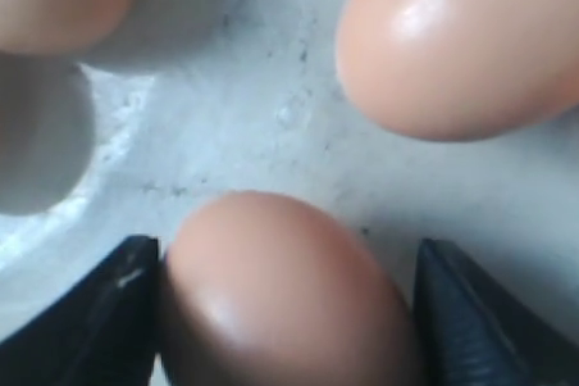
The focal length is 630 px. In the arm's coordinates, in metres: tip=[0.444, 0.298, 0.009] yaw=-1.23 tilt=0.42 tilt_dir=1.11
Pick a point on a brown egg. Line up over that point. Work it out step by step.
Brown egg: at (506, 3)
Spot straight below the gripper: (292, 282)
Offset right in the picture ≈ 0.036 m
Offset up in the picture ≈ 0.050 m
Picture right, in the arm's axes = (cos(yaw), sin(yaw)) = (cos(-1.23), sin(-1.23)) = (0.334, -0.942)
Picture up, in the arm's axes = (-sin(yaw), cos(yaw)) = (0.942, 0.334)
Move = offset right × picture right + offset up × picture up = 0.036 × (0.334, -0.942) + 0.050 × (0.942, 0.334) = (0.059, -0.017) m
Goal = tip + move = (0.444, 0.298) + (0.059, -0.017) = (0.503, 0.281) m
Length of the move = √(0.059² + (-0.017)²) = 0.061 m
Lined up before moving (within 0.02 m)? 0.061 ≥ 0.02, so no
